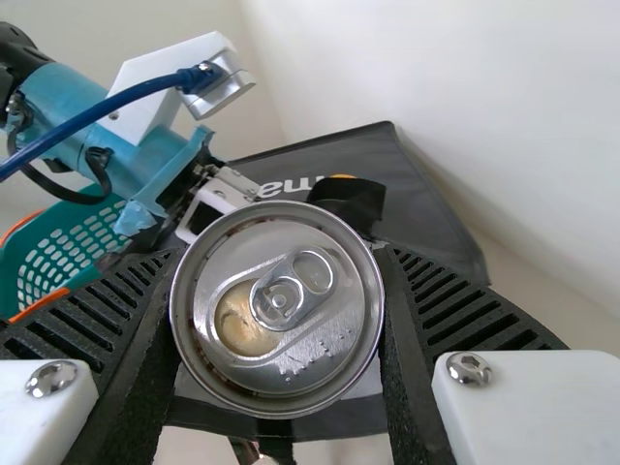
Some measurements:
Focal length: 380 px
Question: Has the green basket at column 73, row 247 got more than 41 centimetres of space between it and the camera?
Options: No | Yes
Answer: Yes

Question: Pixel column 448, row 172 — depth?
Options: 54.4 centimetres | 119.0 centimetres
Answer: 54.4 centimetres

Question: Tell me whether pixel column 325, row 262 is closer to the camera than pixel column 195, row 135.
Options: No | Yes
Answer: Yes

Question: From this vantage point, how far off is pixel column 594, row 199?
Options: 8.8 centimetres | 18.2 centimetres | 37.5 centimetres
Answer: 37.5 centimetres

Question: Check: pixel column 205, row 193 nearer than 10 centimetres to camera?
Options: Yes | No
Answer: No

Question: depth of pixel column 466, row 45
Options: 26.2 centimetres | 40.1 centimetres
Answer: 40.1 centimetres

